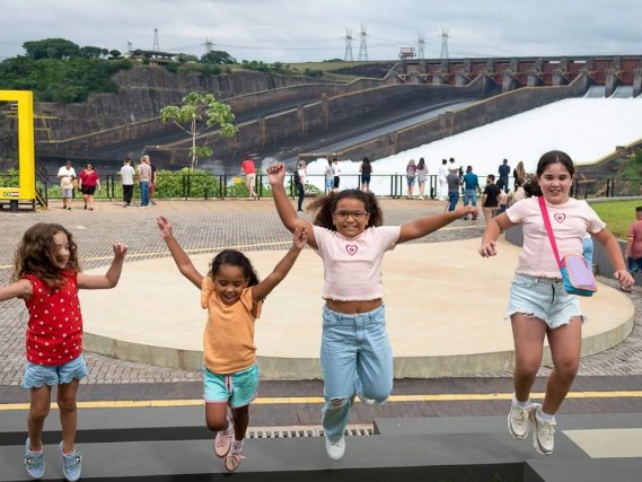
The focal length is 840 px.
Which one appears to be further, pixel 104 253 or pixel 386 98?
pixel 386 98

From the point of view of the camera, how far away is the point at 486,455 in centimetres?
453

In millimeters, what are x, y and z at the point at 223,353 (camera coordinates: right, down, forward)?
(-486, 565, 4241)

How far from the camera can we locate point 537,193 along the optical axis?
5.57 metres

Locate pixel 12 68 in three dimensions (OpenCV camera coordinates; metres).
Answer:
(-23.41, -13.13, 64.76)

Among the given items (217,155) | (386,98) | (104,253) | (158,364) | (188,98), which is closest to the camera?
(158,364)

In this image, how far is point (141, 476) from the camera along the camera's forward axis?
4153 millimetres

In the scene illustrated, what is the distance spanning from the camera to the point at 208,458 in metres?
4.44

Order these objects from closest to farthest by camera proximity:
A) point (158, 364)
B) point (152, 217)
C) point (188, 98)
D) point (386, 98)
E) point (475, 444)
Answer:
point (475, 444) → point (158, 364) → point (152, 217) → point (188, 98) → point (386, 98)

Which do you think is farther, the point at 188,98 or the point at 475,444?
the point at 188,98

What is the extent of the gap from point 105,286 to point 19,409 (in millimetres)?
1919

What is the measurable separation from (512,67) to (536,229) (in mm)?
71518

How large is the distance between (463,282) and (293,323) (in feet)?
12.0

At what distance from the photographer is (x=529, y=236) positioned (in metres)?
4.69

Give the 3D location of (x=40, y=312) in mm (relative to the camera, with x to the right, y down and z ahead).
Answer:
(-1380, 349, 4182)

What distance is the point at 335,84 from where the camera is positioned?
70.4m

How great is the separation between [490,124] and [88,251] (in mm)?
48551

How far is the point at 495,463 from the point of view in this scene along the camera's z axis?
14.5 ft

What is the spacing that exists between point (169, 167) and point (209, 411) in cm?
4525

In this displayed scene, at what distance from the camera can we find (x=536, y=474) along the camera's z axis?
13.2 ft

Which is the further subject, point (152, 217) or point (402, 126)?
point (402, 126)

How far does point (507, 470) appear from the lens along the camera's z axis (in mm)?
4429

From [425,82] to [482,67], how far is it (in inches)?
204
